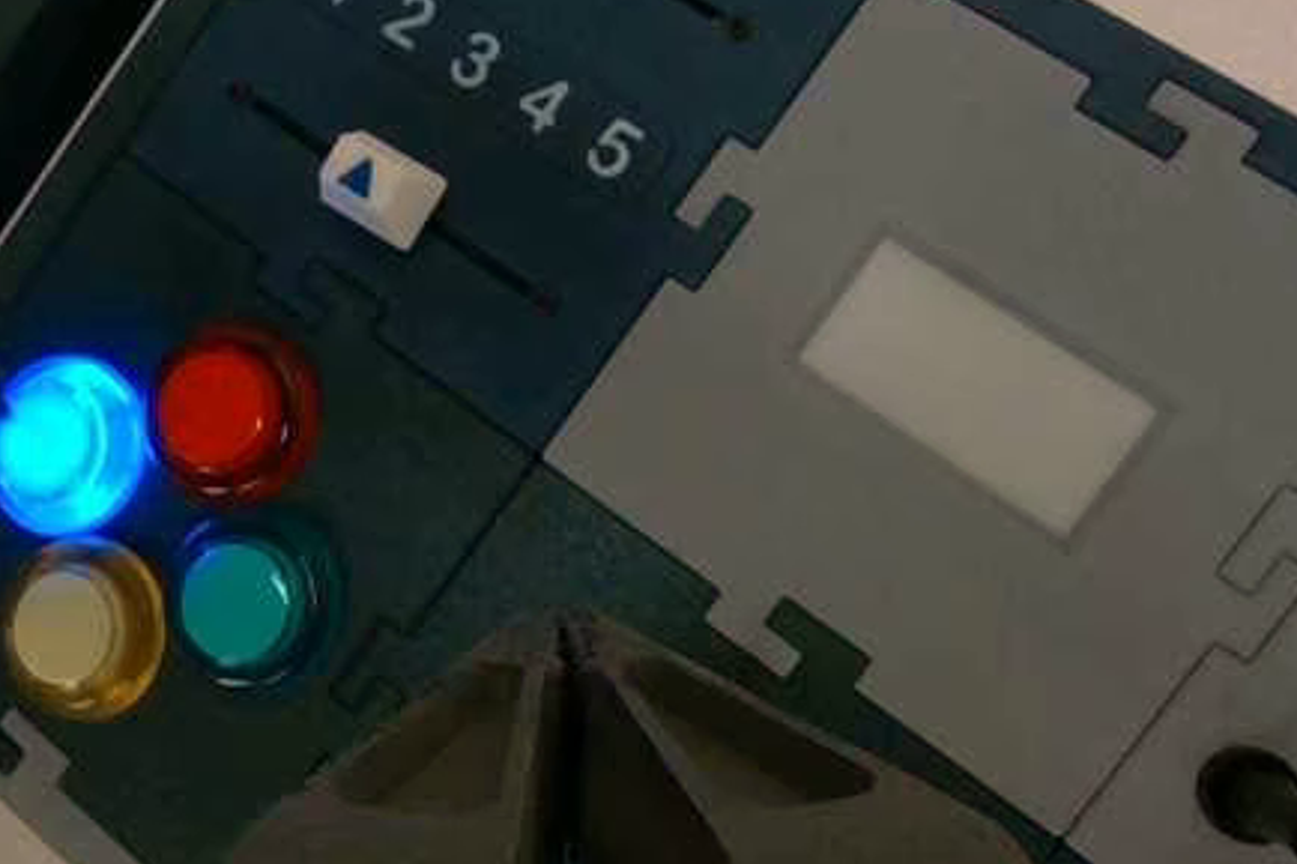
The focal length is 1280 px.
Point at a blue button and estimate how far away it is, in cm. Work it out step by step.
Location: (61, 440)
Edges: (0, 511), (129, 383)
Size in the image = √((129 − 0)² + (511 − 383)²) = 182 px
Physical size ≈ 3.3 cm
Distance = focal length × physical size ÷ size in the image = 1280 × 3.3 ÷ 182 = 23.2 cm
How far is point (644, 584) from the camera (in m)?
0.20
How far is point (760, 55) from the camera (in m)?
0.21
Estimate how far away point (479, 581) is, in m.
0.21
